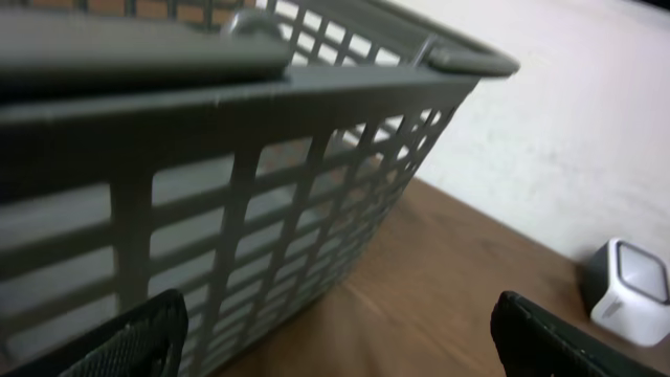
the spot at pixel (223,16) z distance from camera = 349 millimeters
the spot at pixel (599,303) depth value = 466 millimeters
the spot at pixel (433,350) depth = 358 millimeters
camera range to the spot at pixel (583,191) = 554 millimeters
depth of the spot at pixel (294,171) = 134 millimeters
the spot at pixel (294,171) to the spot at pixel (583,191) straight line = 595 millimeters
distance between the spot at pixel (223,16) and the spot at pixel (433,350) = 413 millimeters
